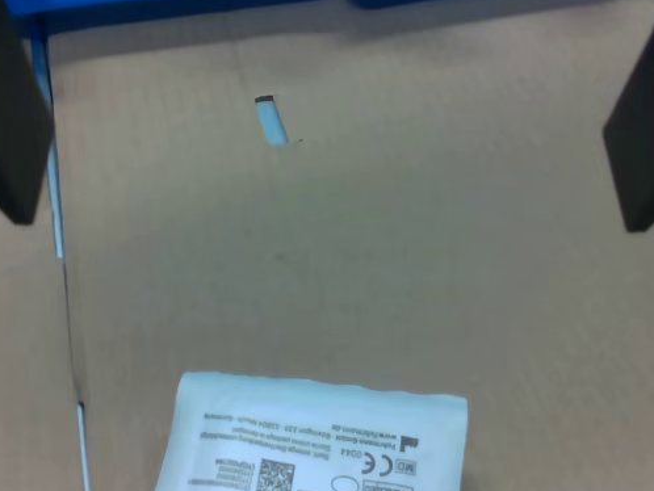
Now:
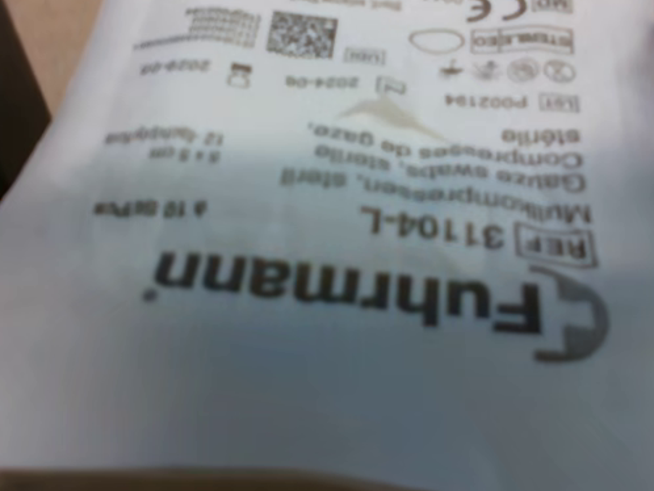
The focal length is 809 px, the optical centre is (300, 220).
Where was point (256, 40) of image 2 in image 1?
[251, 484]
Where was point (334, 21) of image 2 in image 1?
[293, 467]
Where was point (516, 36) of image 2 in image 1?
[384, 489]
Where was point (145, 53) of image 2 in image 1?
[194, 489]
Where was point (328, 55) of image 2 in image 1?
out of view
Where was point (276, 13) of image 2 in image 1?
[263, 461]
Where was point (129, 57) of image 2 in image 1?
[186, 489]
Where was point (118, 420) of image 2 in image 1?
out of view
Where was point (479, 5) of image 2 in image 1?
[369, 462]
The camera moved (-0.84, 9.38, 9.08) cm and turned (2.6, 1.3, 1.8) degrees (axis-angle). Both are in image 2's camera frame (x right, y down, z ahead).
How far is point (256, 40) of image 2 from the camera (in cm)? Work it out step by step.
Match in image 1: (251, 484)
Lens distortion: small
With the camera's turn undone = (251, 484) rotated by (-2.6, -1.3, -1.8) degrees = (241, 527)
Shift in y = 527 - 40 = 487 px
Pixels from centre = 527 - 220 = 307 px
Depth = (focal length * move down - pixels from centre * move ahead) / shift = (809 * 9.38 - 307 * 9.08) / 487 = (7588.42 - 2787.56) / 487 = 4800.86 / 487 = 9.9 cm
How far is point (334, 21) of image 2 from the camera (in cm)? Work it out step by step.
Match in image 1: (293, 467)
Lens distortion: small
With the camera's turn undone = (293, 467) rotated by (-2.6, -1.3, -1.8) degrees = (283, 508)
Shift in y = 508 - 21 = 487 px
Pixels from centre = 508 - 220 = 288 px
Depth = (focal length * move down - pixels from centre * move ahead) / shift = (809 * 9.38 - 288 * 9.08) / 487 = (7588.42 - 2615.04) / 487 = 4973.38 / 487 = 10.2 cm
